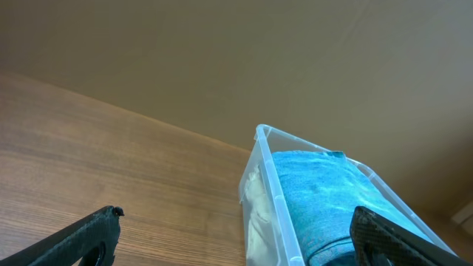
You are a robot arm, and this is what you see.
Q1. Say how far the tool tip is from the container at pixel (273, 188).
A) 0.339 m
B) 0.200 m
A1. B)

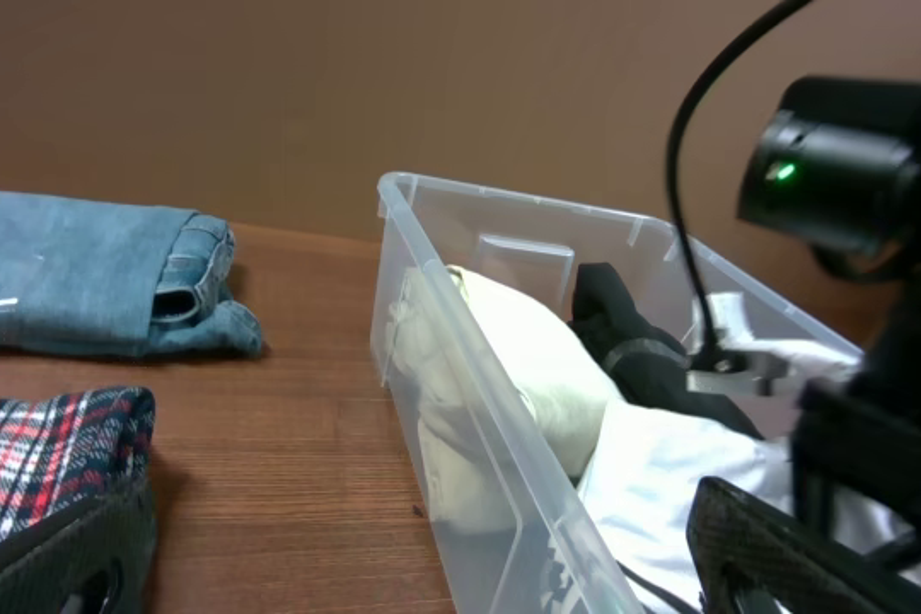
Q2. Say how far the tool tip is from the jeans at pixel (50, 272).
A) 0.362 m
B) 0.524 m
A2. A)

